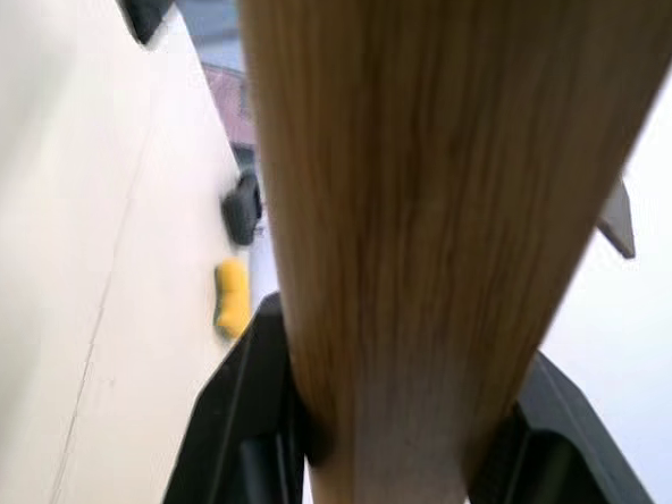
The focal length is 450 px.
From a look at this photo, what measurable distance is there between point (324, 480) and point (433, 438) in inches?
0.85

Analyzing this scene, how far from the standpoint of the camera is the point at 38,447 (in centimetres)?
20.3

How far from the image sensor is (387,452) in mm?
65

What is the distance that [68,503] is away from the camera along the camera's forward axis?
216 millimetres

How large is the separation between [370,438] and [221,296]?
0.47 m

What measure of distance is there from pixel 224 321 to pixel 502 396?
450mm

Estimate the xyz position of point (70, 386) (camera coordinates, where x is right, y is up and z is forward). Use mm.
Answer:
(-143, -73, 235)

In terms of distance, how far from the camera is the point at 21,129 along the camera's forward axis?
23.7cm

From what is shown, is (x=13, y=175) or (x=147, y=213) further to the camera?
(x=147, y=213)

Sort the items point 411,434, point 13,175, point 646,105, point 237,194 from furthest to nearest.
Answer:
point 237,194 > point 13,175 > point 411,434 > point 646,105

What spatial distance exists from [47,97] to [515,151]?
1.007ft

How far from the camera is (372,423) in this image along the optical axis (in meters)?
0.06

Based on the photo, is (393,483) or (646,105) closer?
(646,105)

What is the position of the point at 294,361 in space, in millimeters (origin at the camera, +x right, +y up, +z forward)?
(-6, -15, 62)

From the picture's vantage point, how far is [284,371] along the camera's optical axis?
0.06 meters

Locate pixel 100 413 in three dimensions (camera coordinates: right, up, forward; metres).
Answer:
(-0.139, -0.096, 0.258)

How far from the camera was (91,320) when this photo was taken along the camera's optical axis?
268 mm

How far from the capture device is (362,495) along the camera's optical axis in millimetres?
73

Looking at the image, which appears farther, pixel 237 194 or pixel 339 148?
pixel 237 194

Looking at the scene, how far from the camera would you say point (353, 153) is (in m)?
0.04

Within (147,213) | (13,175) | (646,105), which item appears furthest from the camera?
(147,213)

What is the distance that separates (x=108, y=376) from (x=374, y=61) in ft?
0.96
